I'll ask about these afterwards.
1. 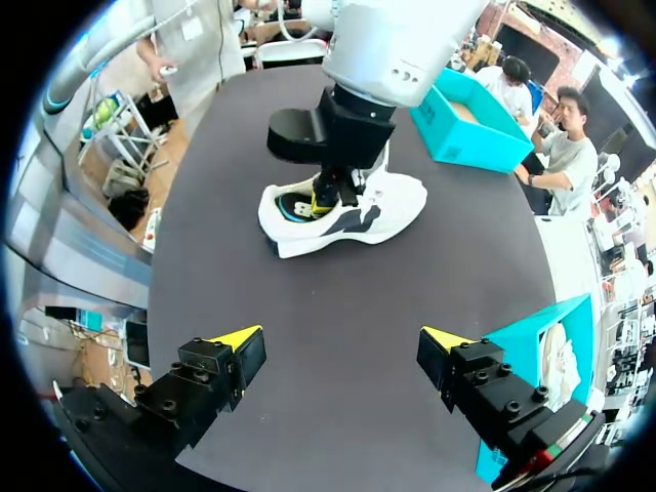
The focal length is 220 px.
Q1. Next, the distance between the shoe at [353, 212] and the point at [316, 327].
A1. 18 cm.

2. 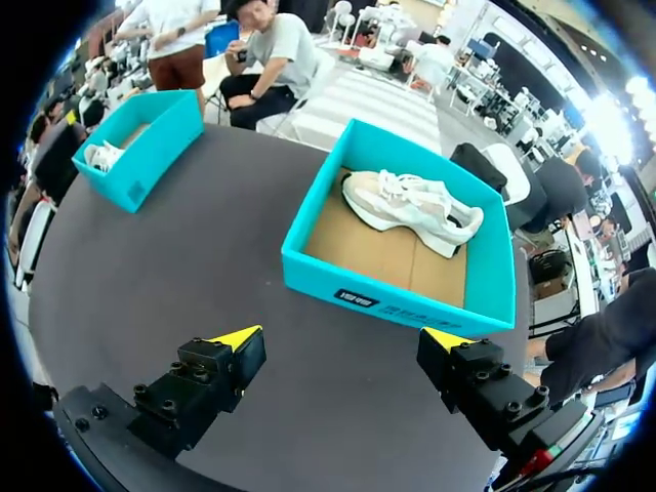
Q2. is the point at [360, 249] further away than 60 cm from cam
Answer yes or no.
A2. No.

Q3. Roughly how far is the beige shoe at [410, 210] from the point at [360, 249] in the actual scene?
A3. 12 cm.

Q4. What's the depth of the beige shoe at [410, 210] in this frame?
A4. 36 cm.

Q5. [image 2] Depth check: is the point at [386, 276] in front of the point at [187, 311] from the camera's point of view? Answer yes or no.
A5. No.

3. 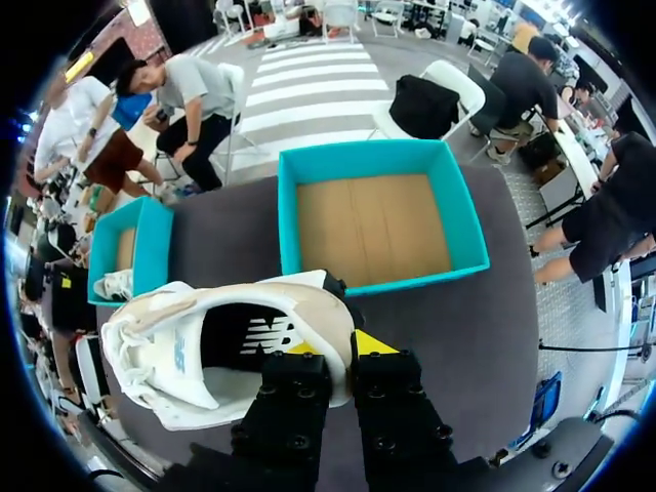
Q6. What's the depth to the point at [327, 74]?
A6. 179 cm.

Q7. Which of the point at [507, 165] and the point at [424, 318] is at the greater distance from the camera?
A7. The point at [507, 165].

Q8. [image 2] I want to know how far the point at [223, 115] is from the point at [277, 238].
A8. 187 cm.

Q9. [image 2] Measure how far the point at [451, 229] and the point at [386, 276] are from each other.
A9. 15 cm.

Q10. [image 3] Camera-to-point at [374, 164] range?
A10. 48 cm.

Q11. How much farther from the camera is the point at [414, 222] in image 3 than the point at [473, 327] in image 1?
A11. 17 cm.

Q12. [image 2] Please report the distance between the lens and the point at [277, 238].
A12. 38 cm.

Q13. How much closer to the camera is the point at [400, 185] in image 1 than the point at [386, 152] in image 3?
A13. 10 cm.

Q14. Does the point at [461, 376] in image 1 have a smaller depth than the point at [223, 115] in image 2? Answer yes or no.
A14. Yes.

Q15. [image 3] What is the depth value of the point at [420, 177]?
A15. 53 cm.

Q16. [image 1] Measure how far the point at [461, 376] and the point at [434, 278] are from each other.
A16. 32 cm.

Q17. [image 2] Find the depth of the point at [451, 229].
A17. 36 cm.

